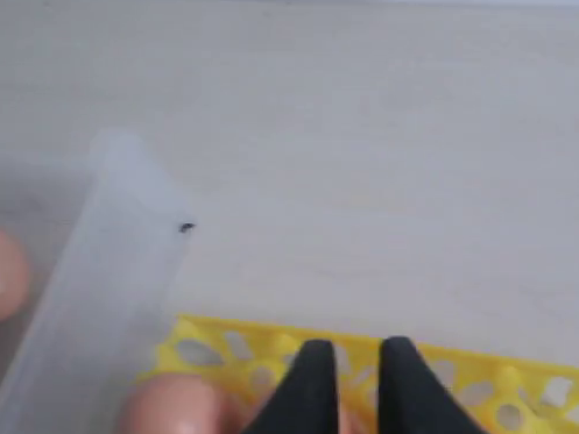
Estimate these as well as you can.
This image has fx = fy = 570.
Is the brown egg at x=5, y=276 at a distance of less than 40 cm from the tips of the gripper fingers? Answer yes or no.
yes
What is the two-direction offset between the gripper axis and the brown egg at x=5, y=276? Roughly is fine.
16 cm to the left, 5 cm down
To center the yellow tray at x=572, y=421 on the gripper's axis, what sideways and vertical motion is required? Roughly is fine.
8 cm to the right, 8 cm down
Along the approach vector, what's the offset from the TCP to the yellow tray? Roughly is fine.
8 cm
